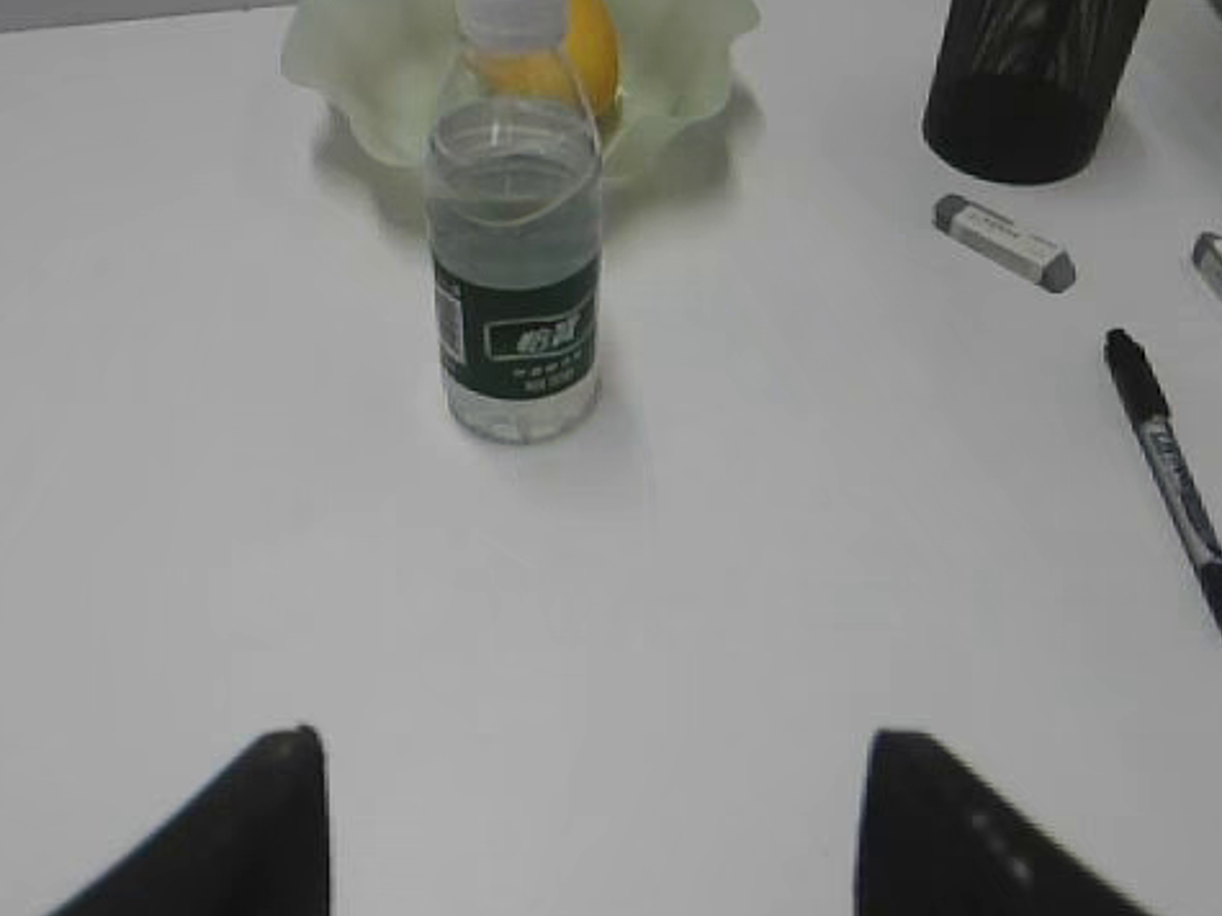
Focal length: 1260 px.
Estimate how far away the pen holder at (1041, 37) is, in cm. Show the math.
Physical size ≈ 7.3 cm
Edge pixels: (949, 18), (1125, 56)
Size in the image = √((1125 - 949)² + (56 - 18)²) = 180 px
Depth = focal length × physical size / size in the image = 1260 × 7.3 / 180 = 51.1 cm
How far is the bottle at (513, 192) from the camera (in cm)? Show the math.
Physical size ≈ 5.5 cm
Edge pixels: (425, 192), (600, 192)
Size in the image = 600 - 425 = 175 px
Depth = focal length × physical size / size in the image = 1260 × 5.5 / 175 = 39.6 cm
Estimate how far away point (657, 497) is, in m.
0.450
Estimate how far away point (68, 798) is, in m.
0.377
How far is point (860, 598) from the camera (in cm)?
42.2
